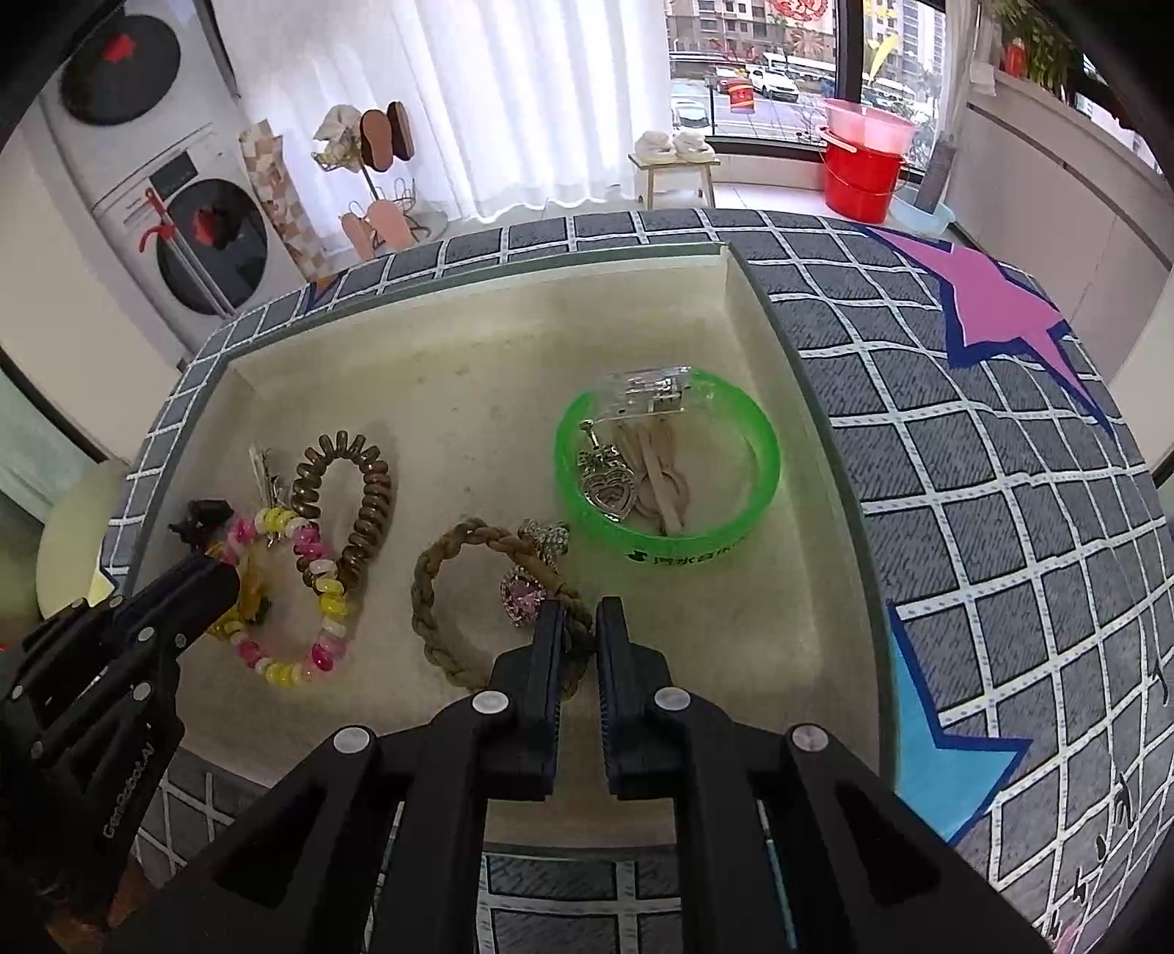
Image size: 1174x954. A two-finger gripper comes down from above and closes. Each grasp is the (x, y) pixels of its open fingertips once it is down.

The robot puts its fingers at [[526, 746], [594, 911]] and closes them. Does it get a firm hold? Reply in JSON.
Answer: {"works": true}

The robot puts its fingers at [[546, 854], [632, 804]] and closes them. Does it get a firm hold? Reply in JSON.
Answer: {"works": false, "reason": "finger_hits_object"}

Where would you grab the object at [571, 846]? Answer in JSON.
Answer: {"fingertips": [[588, 784], [589, 875]]}

